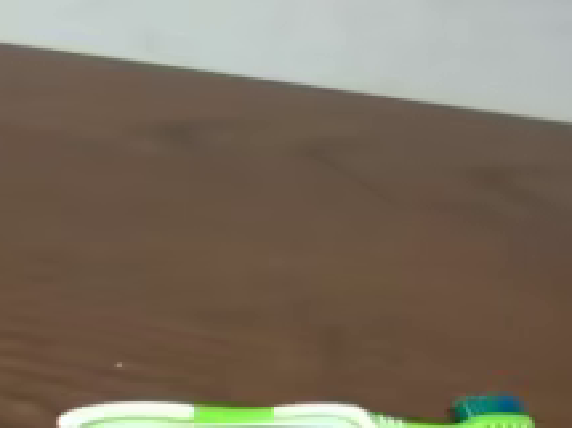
| farther target (pixel (x=224, y=30), pixel (x=206, y=224)) | pixel (x=224, y=30) |
| pixel (x=206, y=224) / pixel (x=267, y=235) distance (m) | 0.032 |
| further back: pixel (x=30, y=368) or pixel (x=267, y=235) | pixel (x=267, y=235) |
| pixel (x=517, y=152)/pixel (x=46, y=421) closer to camera | pixel (x=46, y=421) |
| pixel (x=349, y=176) z-depth (m) | 0.516 |
